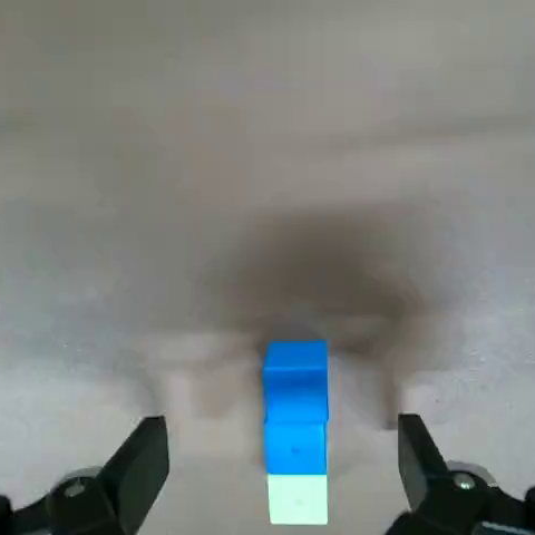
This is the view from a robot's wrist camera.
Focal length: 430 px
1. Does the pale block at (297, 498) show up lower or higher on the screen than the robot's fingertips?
lower
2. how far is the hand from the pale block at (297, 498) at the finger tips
0.027 meters
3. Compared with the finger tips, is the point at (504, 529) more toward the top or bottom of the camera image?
bottom
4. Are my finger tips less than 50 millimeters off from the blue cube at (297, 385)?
yep
